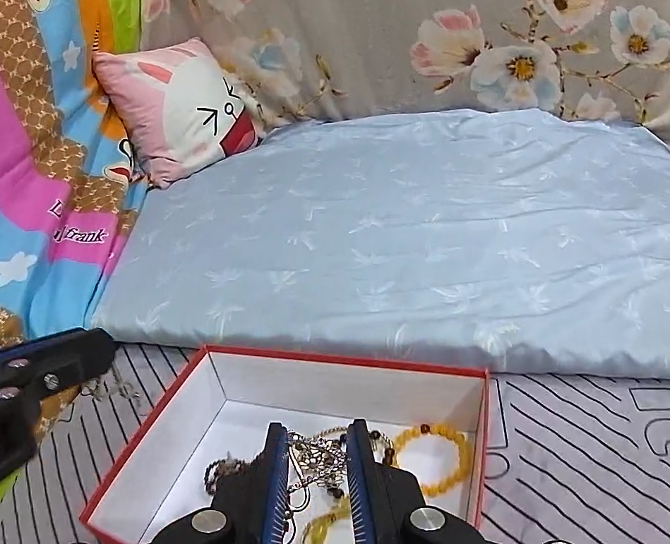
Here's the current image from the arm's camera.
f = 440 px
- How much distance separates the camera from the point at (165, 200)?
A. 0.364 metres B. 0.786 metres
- B
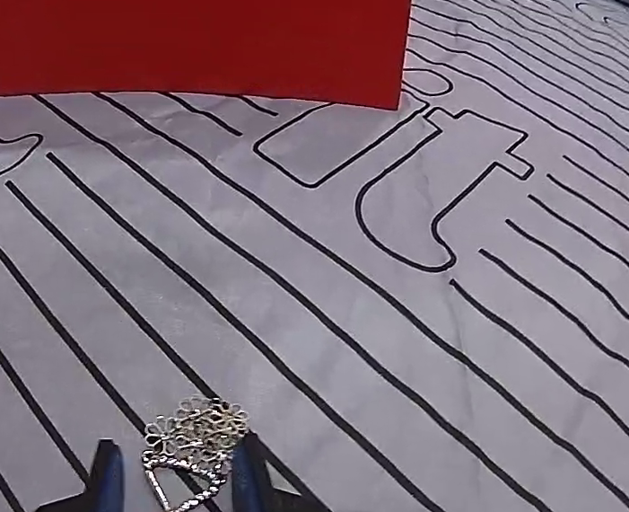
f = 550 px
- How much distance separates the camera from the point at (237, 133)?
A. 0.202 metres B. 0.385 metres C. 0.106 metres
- A
